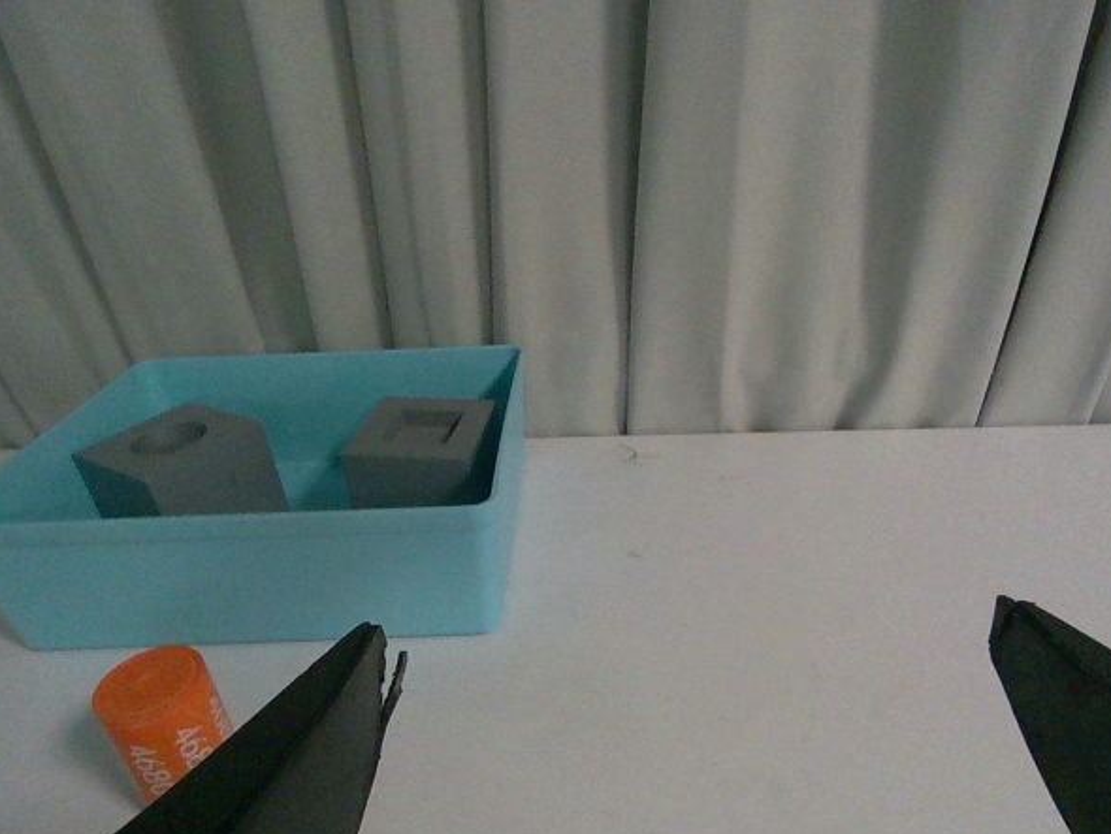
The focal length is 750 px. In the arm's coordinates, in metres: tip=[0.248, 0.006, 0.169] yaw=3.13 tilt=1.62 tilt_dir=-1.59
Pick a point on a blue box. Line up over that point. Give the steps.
Blue box: pixel (155, 597)
Spot straight below the gripper: below the image
Gap right in the image ≈ -0.282 m
Gap up in the image ≈ 0.282 m
Image right, in the arm's axes = (cos(yaw), sin(yaw)) = (cos(3.13), sin(3.13)) = (-1.000, 0.012)
Image up, in the arm's axes = (-sin(yaw), cos(yaw)) = (-0.012, -1.000)
Move = gap right · image right + gap up · image up = -0.282 · (-1.000, 0.012) + 0.282 · (-0.012, -1.000) = (0.279, -0.285) m
New position = tip + move = (0.248, 0.006) + (0.279, -0.285) = (0.527, -0.279) m
Length of the move = √(0.279² + (-0.285)²) = 0.399 m
Lined up before the move (within 0.02 m)? 0.399 ≥ 0.02, so no
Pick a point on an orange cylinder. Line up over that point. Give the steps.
Orange cylinder: pixel (159, 706)
Spot straight below the gripper: below the image
Gap right in the image ≈ -0.208 m
Gap up in the image ≈ 0.164 m
Image right, in the arm's axes = (cos(yaw), sin(yaw)) = (cos(3.13), sin(3.13)) = (-1.000, 0.012)
Image up, in the arm's axes = (-sin(yaw), cos(yaw)) = (-0.012, -1.000)
Move = gap right · image right + gap up · image up = -0.208 · (-1.000, 0.012) + 0.164 · (-0.012, -1.000) = (0.206, -0.166) m
New position = tip + move = (0.248, 0.006) + (0.206, -0.166) = (0.454, -0.160) m
Length of the move = √(0.206² + (-0.166)²) = 0.265 m
Lined up before the move (within 0.02 m)? 0.265 ≥ 0.02, so no
